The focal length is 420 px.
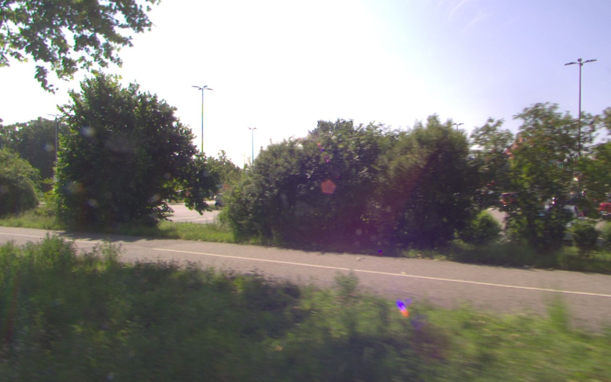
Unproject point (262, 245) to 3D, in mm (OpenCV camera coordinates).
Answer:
(-1196, 1502, 12066)

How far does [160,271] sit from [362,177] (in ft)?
19.4

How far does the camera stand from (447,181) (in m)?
9.76

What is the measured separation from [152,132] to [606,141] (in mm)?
18406

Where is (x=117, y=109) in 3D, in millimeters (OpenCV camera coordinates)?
(-7762, -3250, 18238)

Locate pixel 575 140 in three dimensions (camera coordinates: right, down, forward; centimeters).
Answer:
(584, -106, 852)

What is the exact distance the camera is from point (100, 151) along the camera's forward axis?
57.9ft

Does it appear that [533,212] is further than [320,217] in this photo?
No

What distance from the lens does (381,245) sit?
1088 centimetres

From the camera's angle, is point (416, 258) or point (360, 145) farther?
point (360, 145)

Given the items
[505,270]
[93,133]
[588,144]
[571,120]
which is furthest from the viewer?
[93,133]

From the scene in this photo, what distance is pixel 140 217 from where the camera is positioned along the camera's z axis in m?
19.8

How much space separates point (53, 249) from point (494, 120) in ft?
34.0

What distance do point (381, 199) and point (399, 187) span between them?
634 millimetres

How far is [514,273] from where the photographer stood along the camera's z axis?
23.9 ft

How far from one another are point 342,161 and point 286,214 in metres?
2.71

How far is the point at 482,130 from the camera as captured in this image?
381 inches

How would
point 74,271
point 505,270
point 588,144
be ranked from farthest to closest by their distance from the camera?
point 588,144
point 74,271
point 505,270

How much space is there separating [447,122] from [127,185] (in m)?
13.9

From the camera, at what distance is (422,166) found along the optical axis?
9.69m

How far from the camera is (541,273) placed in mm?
7286

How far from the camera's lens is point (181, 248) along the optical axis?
11.7 m
